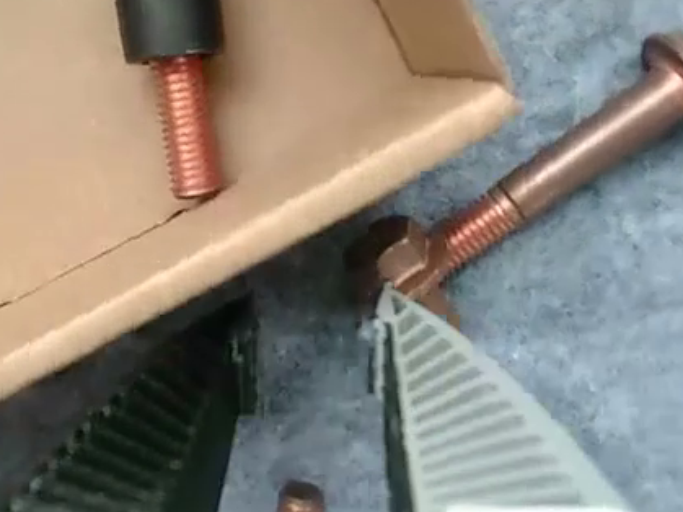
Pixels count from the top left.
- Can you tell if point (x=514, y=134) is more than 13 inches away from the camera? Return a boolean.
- false
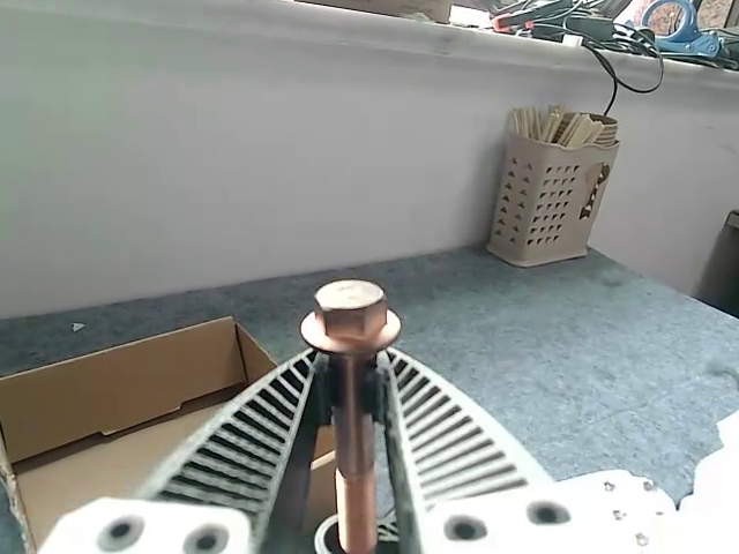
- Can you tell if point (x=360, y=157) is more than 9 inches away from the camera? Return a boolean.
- true
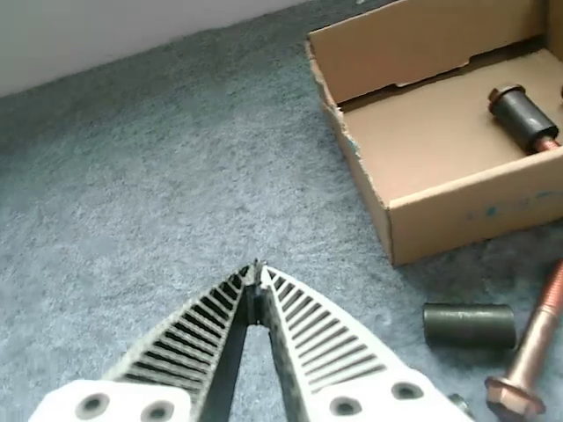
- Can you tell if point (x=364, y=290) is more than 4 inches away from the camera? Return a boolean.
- true
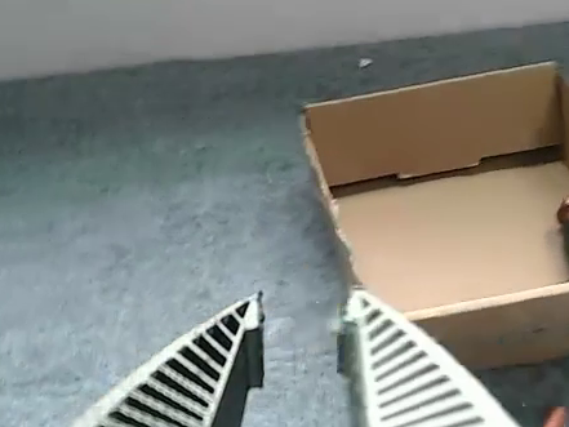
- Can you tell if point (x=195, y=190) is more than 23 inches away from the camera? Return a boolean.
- false
